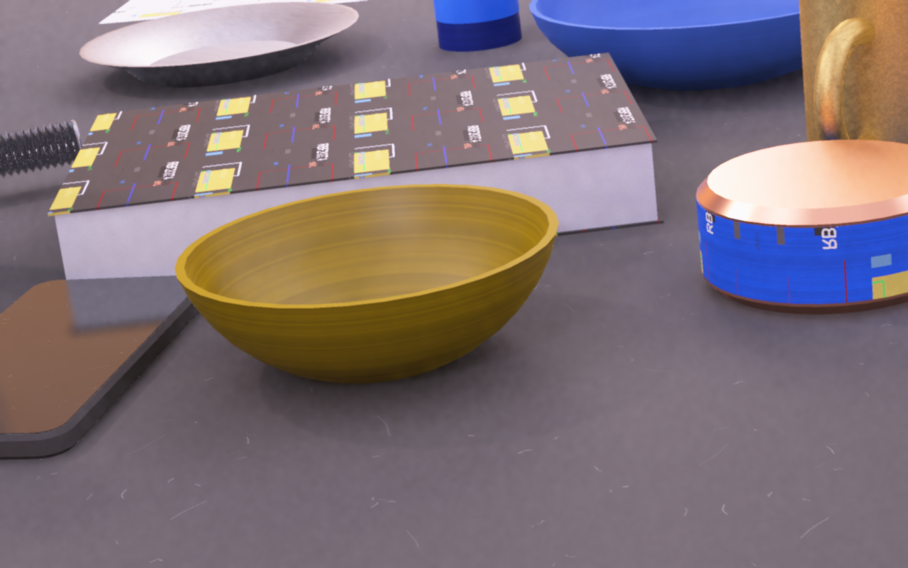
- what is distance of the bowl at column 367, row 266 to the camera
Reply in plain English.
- 69.0 cm.
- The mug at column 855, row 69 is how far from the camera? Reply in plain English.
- 73.4 cm.
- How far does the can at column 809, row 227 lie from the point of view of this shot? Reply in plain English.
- It's roughly 62.6 cm from the lens.
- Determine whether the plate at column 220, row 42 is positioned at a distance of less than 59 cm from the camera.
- No.
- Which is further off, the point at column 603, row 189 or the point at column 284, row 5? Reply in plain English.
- My answer is the point at column 284, row 5.
